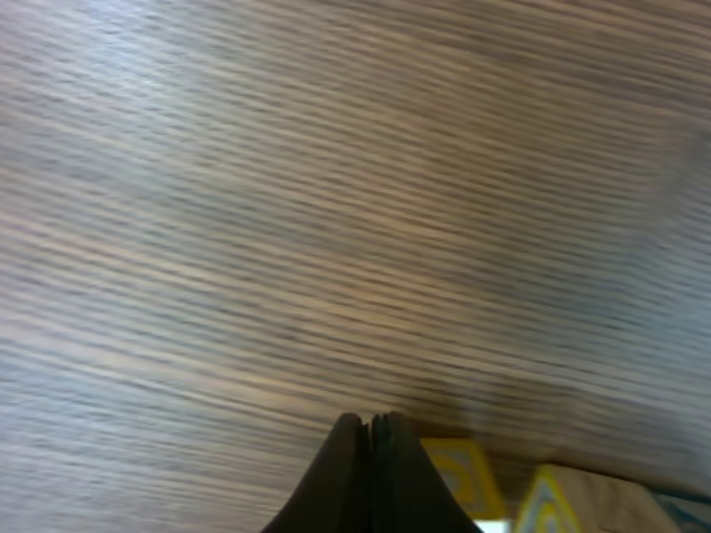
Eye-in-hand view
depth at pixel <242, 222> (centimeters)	11.5
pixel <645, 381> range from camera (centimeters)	12.5
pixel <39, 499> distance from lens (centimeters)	13.5
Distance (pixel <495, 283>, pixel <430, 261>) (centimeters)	1.7
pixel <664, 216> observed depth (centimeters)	11.3
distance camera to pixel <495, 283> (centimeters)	11.8
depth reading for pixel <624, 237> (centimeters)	11.5
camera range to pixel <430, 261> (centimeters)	11.7
